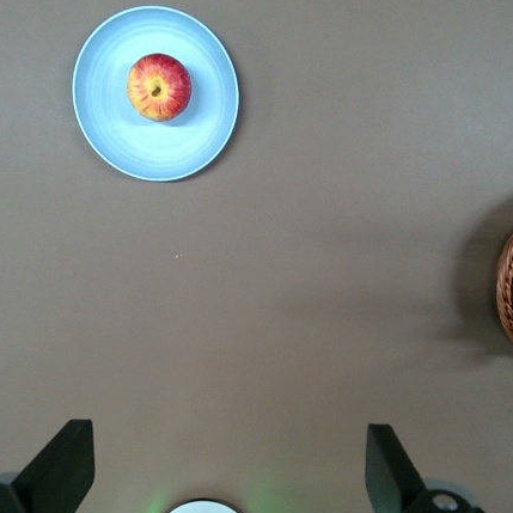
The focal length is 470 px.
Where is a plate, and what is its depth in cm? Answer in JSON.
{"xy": [209, 128], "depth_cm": 57.5}
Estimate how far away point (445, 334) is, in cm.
66.2
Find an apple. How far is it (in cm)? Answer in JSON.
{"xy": [158, 86], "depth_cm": 50.9}
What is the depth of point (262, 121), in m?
0.585
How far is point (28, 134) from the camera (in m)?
0.579
